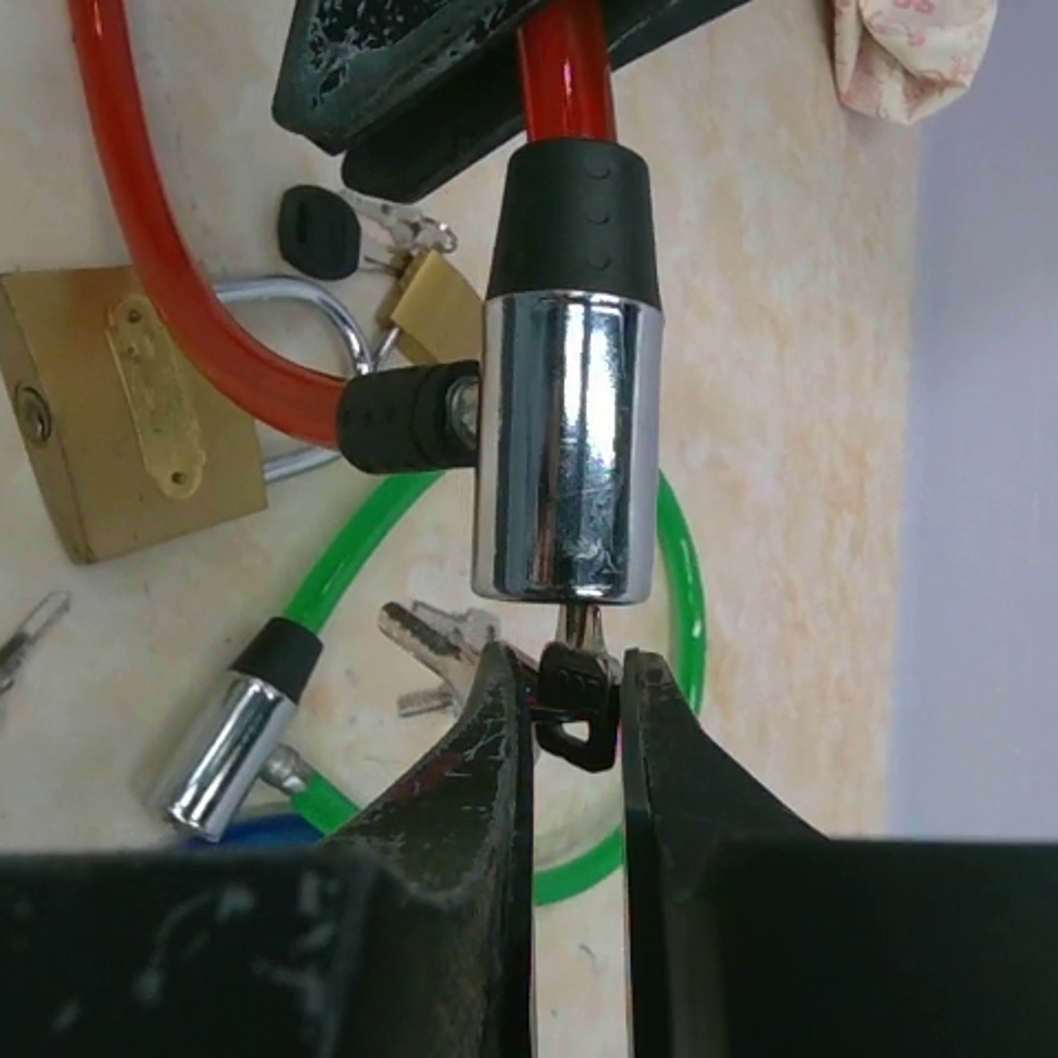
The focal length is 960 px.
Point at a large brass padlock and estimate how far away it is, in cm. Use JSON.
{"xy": [137, 439], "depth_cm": 22.6}
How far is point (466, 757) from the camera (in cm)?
9.7
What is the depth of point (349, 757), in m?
0.30
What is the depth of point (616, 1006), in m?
0.41
